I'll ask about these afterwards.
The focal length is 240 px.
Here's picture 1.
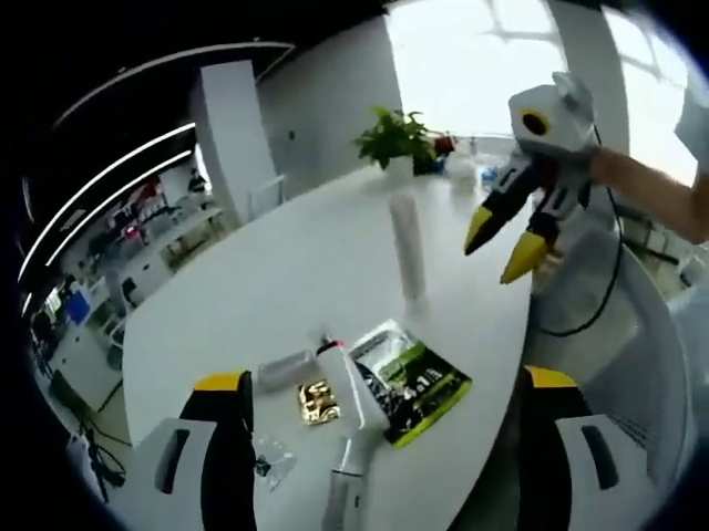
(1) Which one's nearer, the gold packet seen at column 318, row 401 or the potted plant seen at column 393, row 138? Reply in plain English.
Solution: The gold packet, I think.
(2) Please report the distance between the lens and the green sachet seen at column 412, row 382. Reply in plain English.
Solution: That's 25.6 cm.
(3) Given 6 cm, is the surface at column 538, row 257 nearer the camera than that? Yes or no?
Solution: no
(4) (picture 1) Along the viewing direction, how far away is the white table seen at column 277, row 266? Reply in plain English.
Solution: Looks like 57.6 cm.
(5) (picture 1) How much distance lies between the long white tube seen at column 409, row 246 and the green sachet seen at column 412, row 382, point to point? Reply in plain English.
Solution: Approximately 16.9 cm.
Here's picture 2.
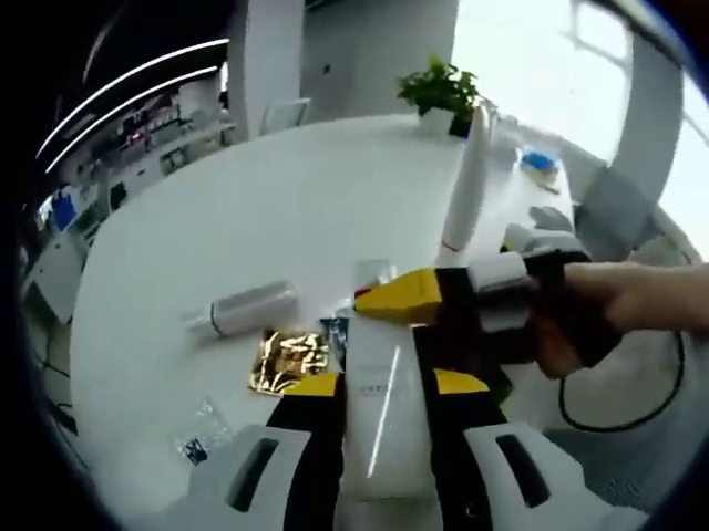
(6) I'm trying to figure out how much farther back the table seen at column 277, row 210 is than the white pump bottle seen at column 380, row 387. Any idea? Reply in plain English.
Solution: The table seen at column 277, row 210 is 24.8 cm farther back.
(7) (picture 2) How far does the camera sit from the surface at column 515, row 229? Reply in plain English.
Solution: Depth: 17.2 cm.
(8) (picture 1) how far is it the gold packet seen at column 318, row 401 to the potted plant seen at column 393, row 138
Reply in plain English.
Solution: 101.1 cm
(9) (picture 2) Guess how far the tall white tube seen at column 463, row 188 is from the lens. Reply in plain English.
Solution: Maybe 19.3 cm.
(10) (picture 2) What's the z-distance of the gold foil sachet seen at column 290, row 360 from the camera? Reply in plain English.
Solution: 17.8 cm or so.
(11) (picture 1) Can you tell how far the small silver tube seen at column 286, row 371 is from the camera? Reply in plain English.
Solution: Estimated at 27.6 cm.
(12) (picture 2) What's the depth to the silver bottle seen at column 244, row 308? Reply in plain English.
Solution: I'd say 18.0 cm.
